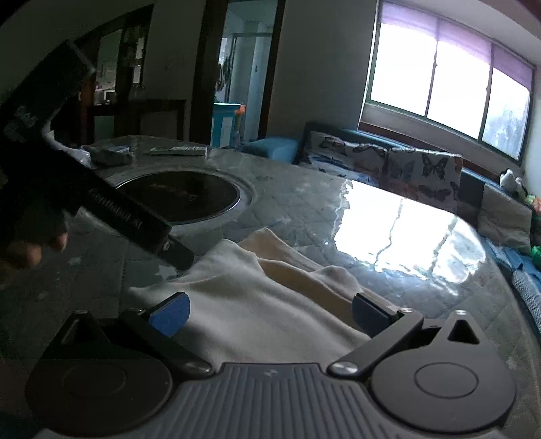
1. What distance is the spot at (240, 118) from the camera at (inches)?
136.1 in
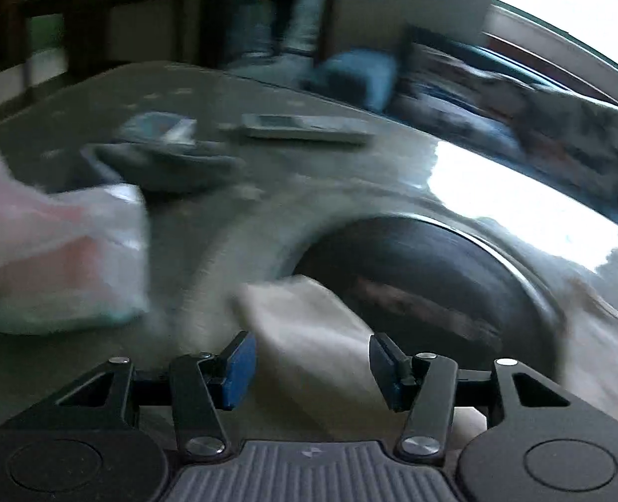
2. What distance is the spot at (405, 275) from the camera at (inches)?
11.6 in
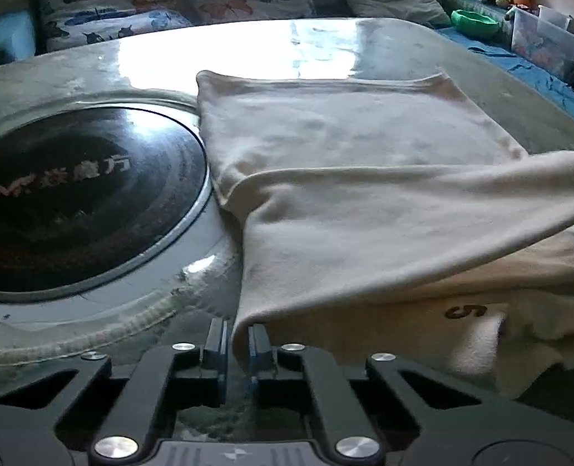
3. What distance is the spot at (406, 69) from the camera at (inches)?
19.3 in
